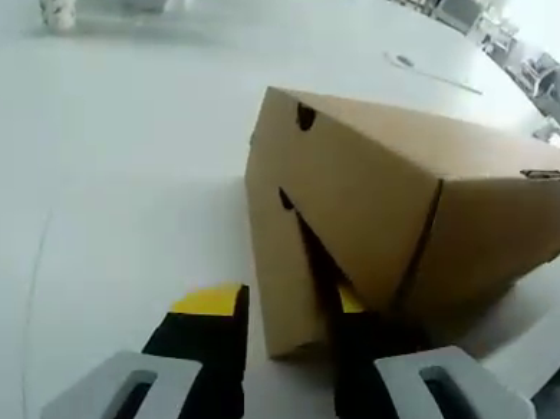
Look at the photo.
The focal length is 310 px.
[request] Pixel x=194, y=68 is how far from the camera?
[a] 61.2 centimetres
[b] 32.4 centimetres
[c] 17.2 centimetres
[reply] [b] 32.4 centimetres
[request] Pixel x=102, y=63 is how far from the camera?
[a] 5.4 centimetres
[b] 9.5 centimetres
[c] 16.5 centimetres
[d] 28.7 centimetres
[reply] [d] 28.7 centimetres
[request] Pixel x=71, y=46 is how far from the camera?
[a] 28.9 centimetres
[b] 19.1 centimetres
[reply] [a] 28.9 centimetres
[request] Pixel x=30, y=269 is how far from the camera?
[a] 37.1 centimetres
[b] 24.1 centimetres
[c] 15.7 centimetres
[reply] [c] 15.7 centimetres
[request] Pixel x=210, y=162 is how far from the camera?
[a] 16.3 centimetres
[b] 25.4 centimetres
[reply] [b] 25.4 centimetres
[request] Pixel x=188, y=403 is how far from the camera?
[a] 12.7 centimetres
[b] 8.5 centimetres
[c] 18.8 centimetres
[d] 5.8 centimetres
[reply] [d] 5.8 centimetres
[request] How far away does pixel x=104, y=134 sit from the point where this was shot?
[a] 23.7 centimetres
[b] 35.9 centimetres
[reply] [a] 23.7 centimetres
